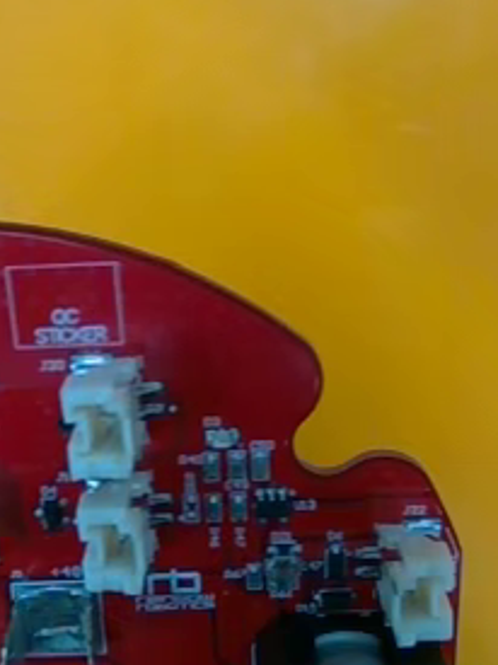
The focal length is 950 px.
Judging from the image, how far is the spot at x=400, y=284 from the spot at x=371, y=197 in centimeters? about 1.6 cm
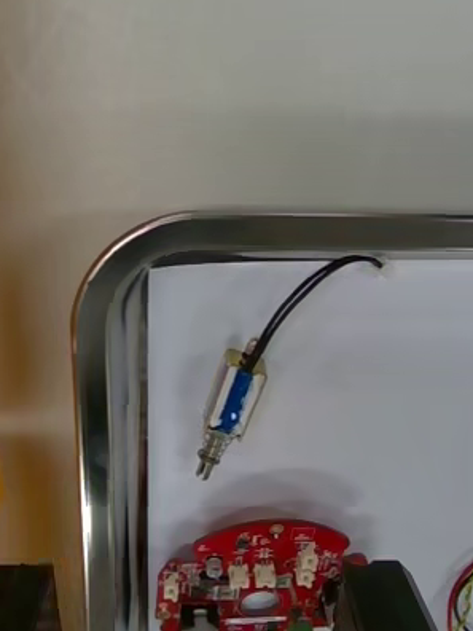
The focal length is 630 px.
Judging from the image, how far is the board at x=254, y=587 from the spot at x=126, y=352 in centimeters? about 12.1 cm
